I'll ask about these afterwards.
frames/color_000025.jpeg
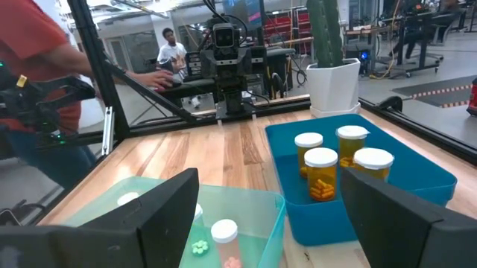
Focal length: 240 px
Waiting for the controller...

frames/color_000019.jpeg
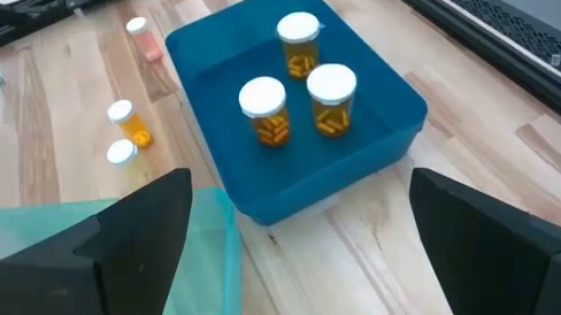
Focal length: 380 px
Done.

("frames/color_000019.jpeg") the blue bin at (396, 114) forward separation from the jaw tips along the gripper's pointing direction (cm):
25.1
